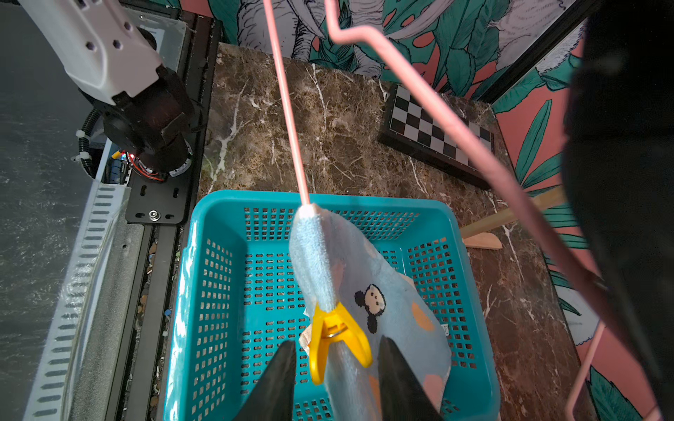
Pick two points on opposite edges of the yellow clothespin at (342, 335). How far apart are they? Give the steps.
Actual size ≈ 2.7 cm
Edge pixels: (309, 347), (361, 329)
Size in the image = √((361 − 309)² + (347 − 329)²) = 55 px
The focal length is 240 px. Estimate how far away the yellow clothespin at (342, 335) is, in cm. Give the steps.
Depth = focal length × actual size ÷ size in the image = 240 × 2.7 ÷ 55 = 11.8 cm
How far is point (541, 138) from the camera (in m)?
0.574
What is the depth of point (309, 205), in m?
0.125
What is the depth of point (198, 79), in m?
0.427
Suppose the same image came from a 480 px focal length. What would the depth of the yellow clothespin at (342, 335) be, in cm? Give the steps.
Depth = focal length × actual size ÷ size in the image = 480 × 2.7 ÷ 55 = 23.6 cm
